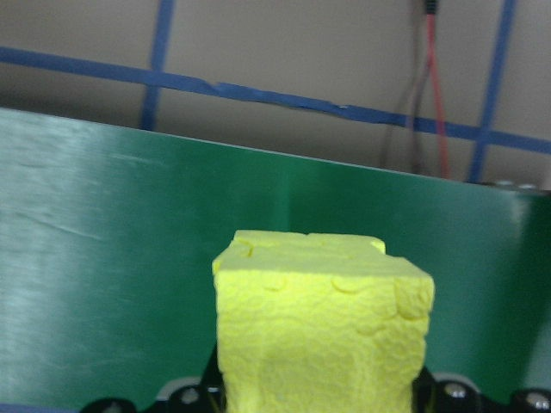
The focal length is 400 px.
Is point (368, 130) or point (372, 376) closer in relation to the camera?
point (372, 376)

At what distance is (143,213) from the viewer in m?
0.206

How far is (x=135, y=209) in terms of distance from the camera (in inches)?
8.08

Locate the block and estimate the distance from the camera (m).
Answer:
(323, 328), 0.116 m

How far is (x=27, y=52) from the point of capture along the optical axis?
0.255 m

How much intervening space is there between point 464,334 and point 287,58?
0.208 metres

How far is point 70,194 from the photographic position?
20.1 cm

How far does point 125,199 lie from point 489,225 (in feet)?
0.658

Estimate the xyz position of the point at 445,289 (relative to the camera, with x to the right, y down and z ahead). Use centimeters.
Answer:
(9.6, 4.8, 22.9)

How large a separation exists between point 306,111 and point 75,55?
0.156 m

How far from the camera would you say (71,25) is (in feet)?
0.842

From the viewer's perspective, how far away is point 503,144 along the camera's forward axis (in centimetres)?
29.3

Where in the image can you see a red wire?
(437,90)

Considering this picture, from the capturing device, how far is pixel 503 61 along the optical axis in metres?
0.286

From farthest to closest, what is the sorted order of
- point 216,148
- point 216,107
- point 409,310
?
point 216,107, point 216,148, point 409,310

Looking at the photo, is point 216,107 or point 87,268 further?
point 216,107

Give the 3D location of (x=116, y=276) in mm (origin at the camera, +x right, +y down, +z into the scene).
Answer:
(-85, 37, 208)

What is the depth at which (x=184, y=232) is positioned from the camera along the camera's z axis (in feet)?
0.686

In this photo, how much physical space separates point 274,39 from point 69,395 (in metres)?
0.247
